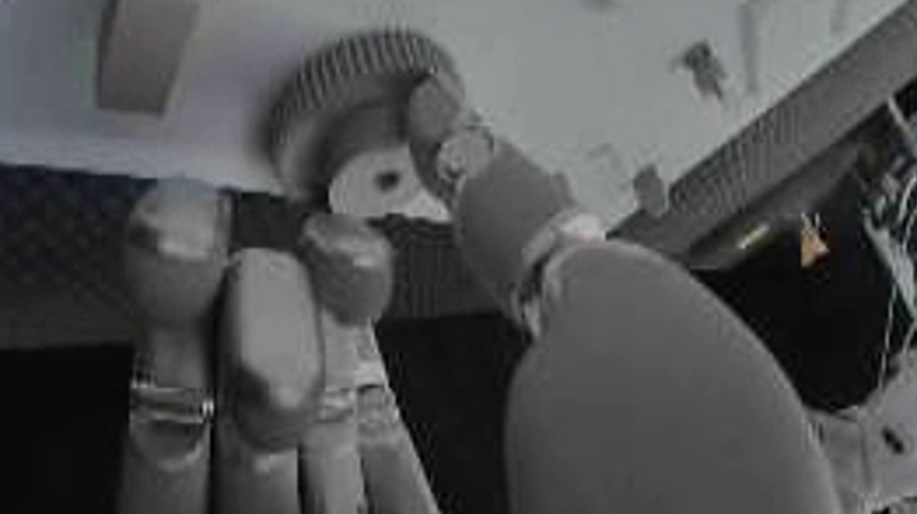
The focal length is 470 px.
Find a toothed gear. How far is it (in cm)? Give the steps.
Location: (358, 75)
Endpoints: (275, 161), (424, 39)
Apparent span = sqrt((424 - 275)^2 + (161 - 39)^2) = 193 px
Real span: about 4.9 cm
Distance from the camera = focal length * real span / apparent span = 470 * 4.9 / 193 = 11.9 cm
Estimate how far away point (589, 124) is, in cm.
21.2
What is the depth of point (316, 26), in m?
0.109
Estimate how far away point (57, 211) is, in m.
0.116
